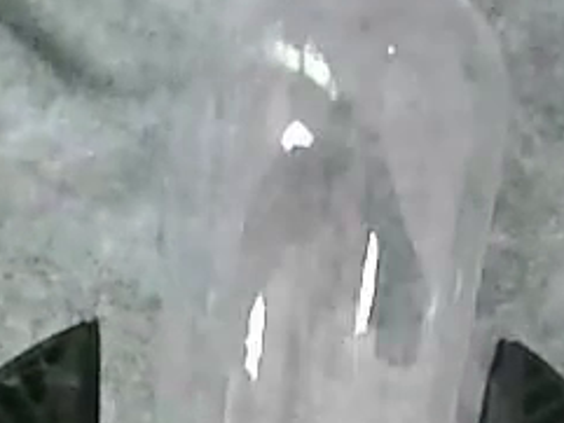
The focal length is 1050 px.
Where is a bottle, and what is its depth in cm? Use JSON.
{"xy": [340, 148], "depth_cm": 16.1}
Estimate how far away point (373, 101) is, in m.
0.158
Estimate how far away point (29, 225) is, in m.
0.172
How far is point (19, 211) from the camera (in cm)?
17.1
